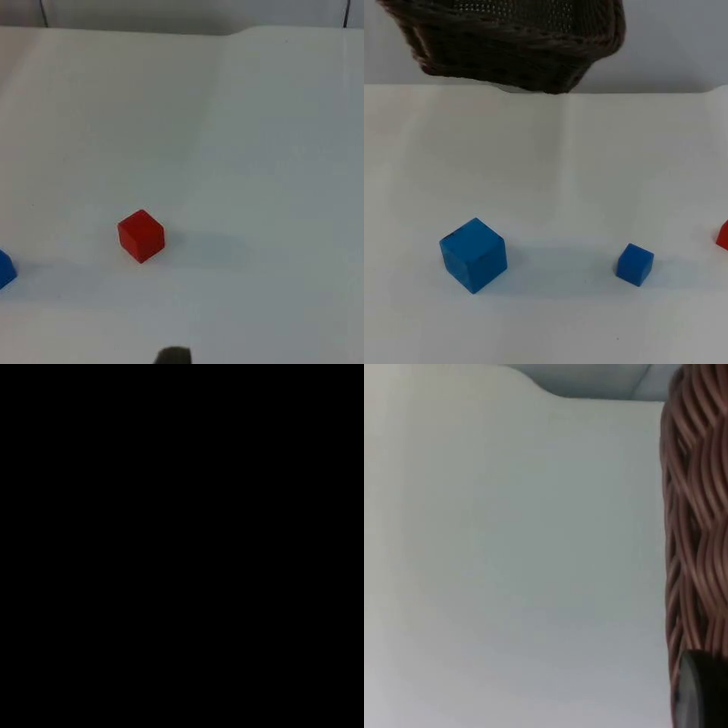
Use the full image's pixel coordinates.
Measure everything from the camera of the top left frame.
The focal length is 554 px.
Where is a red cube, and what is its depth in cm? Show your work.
Position in the image: (139, 236)
Edge pixels: (129, 216), (154, 254)
Apparent size = √((154 - 129)² + (254 - 216)²) = 45 px
True size ≈ 4.0 cm
Depth = focal length × true size / apparent size = 554 × 4.0 / 45 = 49.2 cm
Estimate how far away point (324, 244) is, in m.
0.503
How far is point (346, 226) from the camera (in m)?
0.517
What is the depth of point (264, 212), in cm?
53.0
